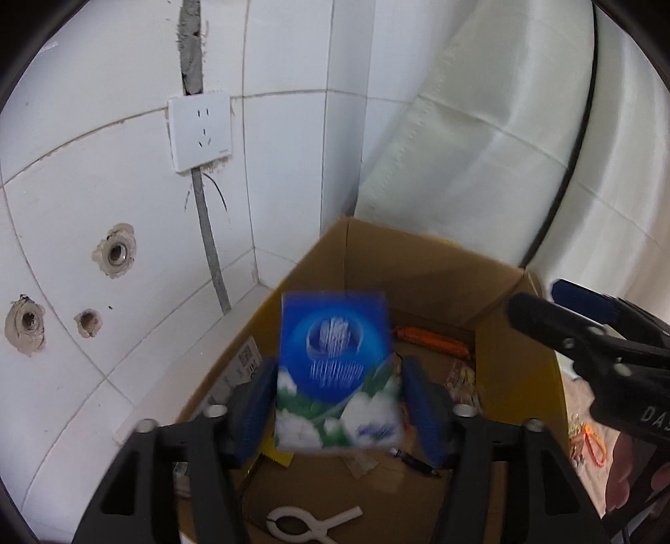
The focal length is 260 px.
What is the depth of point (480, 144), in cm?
19.1
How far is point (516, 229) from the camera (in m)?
0.26
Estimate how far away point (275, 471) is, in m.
0.22
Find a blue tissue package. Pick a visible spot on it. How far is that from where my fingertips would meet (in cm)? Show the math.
Where the fingertips would meet: pixel (339, 359), depth: about 13.1 cm
Blue tissue package: pixel (338, 384), depth: about 10.2 cm
Ahead = object depth - fingertip depth = 10.2 - 13.1 = -2.9 cm
Right of the fingertips: about 0.0 cm
Down from the fingertips: about 0.3 cm
Straight-line distance = sqrt(ahead^2 + right^2 + down^2) = sqrt((-2.9)^2 + 0.0^2 + 0.3^2) = 2.9 cm
